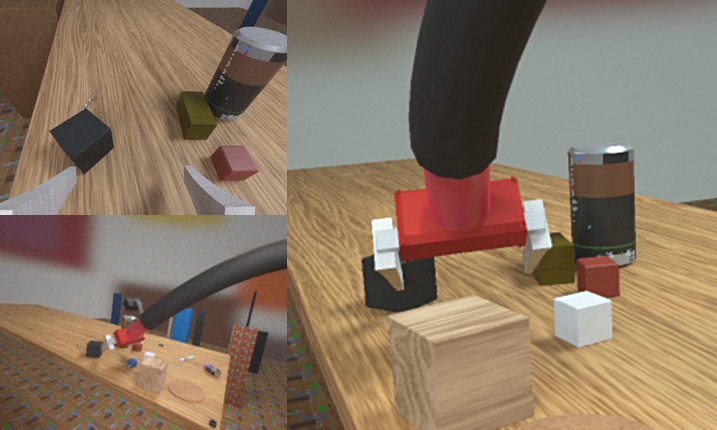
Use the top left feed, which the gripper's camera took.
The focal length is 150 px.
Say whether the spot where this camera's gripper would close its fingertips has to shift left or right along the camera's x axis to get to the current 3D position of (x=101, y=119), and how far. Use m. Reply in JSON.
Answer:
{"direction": "left", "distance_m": 0.052}

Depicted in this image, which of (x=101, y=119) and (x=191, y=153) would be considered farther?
(x=101, y=119)

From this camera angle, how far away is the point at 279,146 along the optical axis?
0.695 feet

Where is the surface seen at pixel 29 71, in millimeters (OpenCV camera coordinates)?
(-761, -245, 989)

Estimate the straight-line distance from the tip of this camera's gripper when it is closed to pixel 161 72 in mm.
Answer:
238

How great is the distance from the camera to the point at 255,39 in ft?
0.530

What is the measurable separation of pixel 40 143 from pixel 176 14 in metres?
0.702

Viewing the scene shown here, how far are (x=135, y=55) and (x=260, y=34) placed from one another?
0.255m

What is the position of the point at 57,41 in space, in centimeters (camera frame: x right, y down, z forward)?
(-23.2, -18.0, 39.9)

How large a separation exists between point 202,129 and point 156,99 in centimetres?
9.9

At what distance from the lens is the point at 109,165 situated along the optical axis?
0.587 ft

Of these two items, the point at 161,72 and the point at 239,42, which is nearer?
the point at 239,42

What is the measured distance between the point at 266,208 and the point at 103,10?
75.1cm

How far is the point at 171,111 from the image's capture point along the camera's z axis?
0.246 m

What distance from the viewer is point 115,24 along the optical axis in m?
0.513

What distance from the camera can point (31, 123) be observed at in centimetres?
21.3

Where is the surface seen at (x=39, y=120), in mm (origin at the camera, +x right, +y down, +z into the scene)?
(-154, 19, 218)

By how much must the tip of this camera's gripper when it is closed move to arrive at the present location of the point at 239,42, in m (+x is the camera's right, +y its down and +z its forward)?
(0.123, -0.138, 0.029)

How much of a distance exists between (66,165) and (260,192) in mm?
227

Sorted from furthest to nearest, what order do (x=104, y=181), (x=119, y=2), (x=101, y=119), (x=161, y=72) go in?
1. (x=119, y=2)
2. (x=161, y=72)
3. (x=101, y=119)
4. (x=104, y=181)

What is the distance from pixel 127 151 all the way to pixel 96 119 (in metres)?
0.060

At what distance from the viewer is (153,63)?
0.348m

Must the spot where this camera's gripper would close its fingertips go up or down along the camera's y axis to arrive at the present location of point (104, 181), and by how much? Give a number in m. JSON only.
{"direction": "down", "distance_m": 0.020}

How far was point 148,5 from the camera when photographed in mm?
725

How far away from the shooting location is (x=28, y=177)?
0.165 meters

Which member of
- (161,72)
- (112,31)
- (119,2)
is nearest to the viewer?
(161,72)
